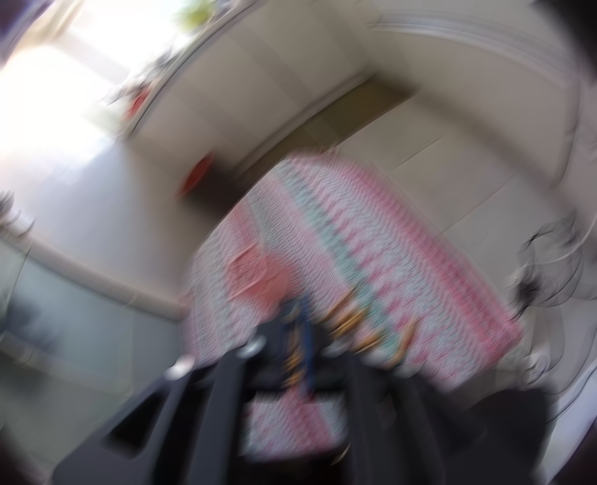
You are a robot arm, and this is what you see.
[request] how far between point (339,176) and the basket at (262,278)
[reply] Approximately 0.279m.
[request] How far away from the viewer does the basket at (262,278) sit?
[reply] 0.337m from the camera.
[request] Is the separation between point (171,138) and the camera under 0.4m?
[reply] no
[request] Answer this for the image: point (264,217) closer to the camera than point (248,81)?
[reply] yes
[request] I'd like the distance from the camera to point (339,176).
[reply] Looks like 0.471m.
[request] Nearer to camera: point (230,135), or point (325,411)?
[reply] Looks like point (325,411).
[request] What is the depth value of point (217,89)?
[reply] 0.905m, roughly.
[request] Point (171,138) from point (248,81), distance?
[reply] Best guess: 0.518m.
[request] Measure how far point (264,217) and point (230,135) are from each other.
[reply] ~0.832m
